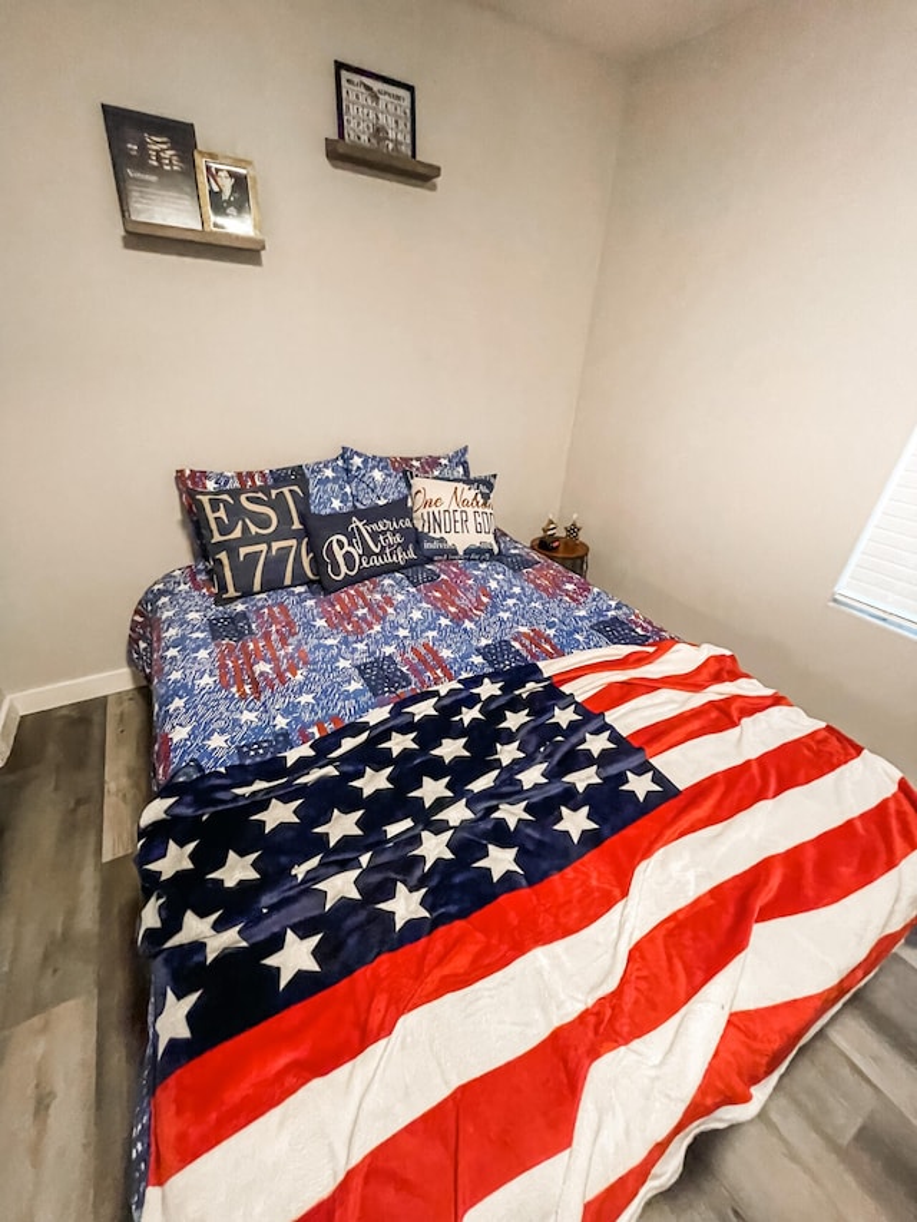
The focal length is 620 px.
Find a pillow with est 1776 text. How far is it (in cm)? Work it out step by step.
Position in the image: (254, 537)
Opposite edges: (188, 494), (317, 575)
Size in the image = √((317 - 188)² + (575 - 494)²) = 152 px
Physical size ≈ 46.6 cm
Depth = focal length · physical size / size in the image = 620 · 46.6 / 152 = 190.1 cm
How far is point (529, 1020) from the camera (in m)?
0.980
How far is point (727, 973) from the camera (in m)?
1.055
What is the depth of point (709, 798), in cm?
131.1
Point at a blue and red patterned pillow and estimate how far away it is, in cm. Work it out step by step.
Position in the image: (394, 472)
Opposite edges: (313, 506), (467, 460)
Size in the image = √((467 - 313)² + (506 - 460)²) = 161 px
Physical size ≈ 56.7 cm
Depth = focal length · physical size / size in the image = 620 · 56.7 / 161 = 218.3 cm
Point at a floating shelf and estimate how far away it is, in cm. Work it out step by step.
Position in the image: (195, 235)
Opposite edges: (125, 225), (264, 245)
Size in the image = √((264 - 125)² + (245 - 225)²) = 140 px
Physical size ≈ 39.6 cm
Depth = focal length · physical size / size in the image = 620 · 39.6 / 140 = 175.4 cm
